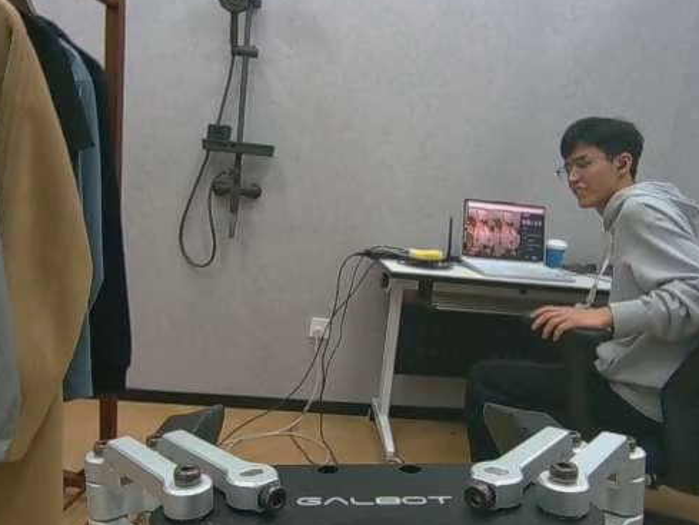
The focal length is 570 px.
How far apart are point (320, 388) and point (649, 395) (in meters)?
1.35

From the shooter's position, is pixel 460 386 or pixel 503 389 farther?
pixel 460 386

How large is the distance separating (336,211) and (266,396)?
0.85m

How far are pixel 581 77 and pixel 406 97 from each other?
2.369 feet

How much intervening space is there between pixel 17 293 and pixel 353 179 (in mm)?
1691

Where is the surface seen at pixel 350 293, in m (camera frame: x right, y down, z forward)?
(0.004, 0.134, 2.377)

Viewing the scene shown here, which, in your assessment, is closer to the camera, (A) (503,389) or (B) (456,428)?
(A) (503,389)

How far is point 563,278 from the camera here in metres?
2.04

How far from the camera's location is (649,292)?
4.565ft

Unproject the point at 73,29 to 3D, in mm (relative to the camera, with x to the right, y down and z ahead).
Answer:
(-1043, -881, 2114)

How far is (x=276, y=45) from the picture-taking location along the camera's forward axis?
222.0cm

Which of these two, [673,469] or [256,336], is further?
[256,336]

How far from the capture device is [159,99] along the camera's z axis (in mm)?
2199

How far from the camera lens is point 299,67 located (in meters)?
2.24

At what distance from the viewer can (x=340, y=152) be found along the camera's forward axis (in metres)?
2.30

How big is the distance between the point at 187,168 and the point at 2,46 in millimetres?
1535

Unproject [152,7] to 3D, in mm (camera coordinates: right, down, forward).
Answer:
(-753, -970, 2152)

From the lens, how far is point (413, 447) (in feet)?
7.26

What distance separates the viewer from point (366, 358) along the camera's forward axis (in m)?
2.42

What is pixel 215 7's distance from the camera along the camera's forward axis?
217.6 centimetres

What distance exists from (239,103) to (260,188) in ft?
1.10
